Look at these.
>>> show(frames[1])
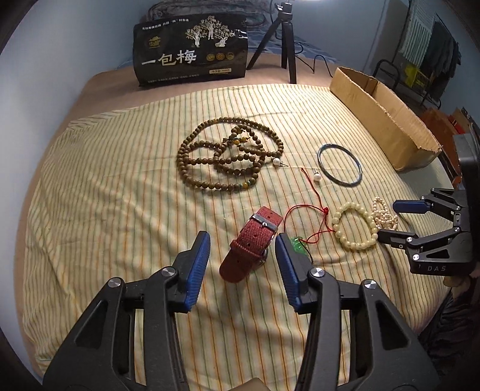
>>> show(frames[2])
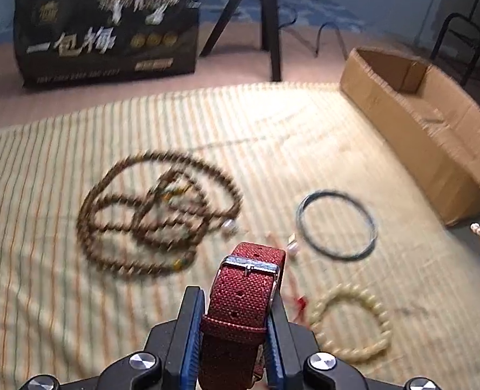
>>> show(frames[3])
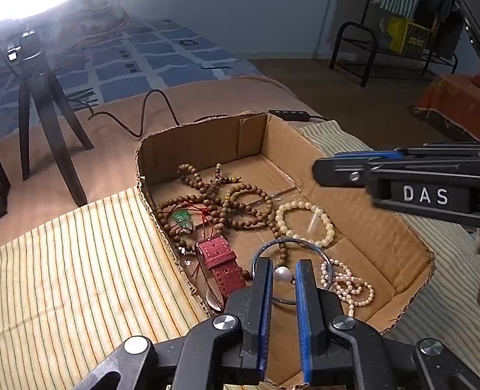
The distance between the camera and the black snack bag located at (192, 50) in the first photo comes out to 28 centimetres.
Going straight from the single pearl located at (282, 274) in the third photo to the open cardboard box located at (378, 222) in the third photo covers 10 centimetres.
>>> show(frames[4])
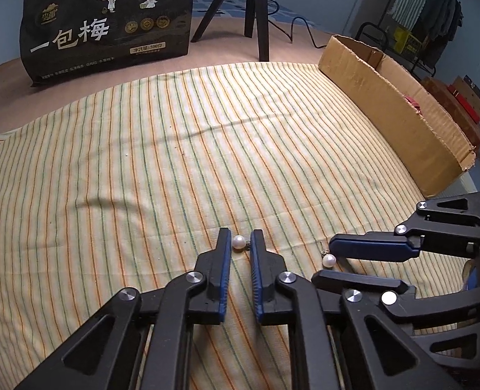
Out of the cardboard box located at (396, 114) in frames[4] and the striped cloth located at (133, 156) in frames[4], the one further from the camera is the cardboard box.
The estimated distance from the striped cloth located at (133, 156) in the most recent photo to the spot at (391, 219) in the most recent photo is 22 centimetres.
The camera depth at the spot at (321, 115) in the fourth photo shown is 21 centimetres.
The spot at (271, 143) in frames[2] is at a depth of 33 centimetres.
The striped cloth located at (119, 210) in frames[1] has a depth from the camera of 17 centimetres.
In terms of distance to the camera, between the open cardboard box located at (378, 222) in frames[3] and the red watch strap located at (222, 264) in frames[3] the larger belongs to the open cardboard box.
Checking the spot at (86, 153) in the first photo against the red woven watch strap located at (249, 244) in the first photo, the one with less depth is the red woven watch strap located at (249, 244) in the first photo.
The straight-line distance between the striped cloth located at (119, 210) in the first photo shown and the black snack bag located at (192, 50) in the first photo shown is 32 centimetres.
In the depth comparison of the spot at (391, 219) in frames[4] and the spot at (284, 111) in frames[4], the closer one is the spot at (391, 219) in frames[4].
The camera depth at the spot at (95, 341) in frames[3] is 19 centimetres.
